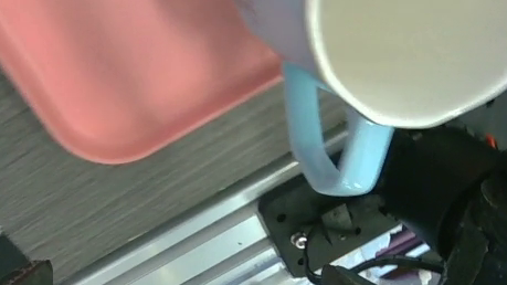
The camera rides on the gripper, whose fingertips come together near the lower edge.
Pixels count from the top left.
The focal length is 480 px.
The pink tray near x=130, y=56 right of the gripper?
No
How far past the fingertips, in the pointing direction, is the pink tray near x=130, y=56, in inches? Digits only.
4.8
